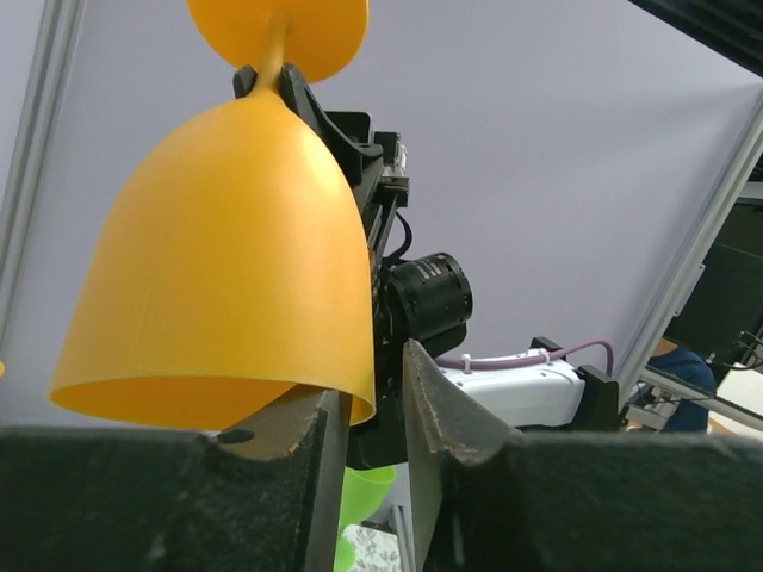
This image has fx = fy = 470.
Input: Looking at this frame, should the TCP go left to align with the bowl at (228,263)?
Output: yep
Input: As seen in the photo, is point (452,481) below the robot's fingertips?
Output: yep
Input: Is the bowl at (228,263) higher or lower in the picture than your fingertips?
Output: higher
